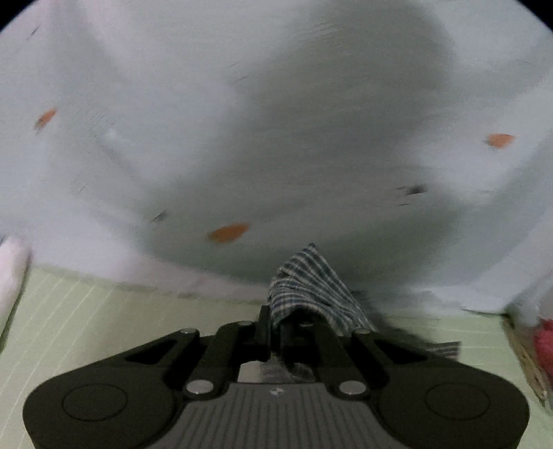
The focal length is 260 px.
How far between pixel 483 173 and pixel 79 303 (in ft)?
2.509

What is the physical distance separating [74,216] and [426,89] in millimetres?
697

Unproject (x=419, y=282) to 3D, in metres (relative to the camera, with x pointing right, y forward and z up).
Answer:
(0.309, 0.513, -0.073)

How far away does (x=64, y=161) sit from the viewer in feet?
1.210

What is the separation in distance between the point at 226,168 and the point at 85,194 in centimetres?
30.8

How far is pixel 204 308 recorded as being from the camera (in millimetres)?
417

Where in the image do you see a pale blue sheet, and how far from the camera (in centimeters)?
(276, 121), 34.8 centimeters

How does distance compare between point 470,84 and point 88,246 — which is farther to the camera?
point 88,246

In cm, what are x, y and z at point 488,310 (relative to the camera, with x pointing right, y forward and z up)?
(58.9, 53.8, -17.3)

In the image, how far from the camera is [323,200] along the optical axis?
15.90 inches

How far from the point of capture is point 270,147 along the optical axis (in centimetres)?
36.8

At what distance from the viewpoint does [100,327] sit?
1.061 ft

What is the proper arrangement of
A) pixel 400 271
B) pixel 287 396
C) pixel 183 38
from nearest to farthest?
pixel 287 396, pixel 183 38, pixel 400 271

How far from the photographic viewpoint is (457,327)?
0.481 m

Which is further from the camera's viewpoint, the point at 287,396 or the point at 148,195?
the point at 148,195

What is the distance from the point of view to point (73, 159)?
36.9 cm

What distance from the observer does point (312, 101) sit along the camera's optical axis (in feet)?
1.084

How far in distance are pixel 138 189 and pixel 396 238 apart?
47.2 centimetres
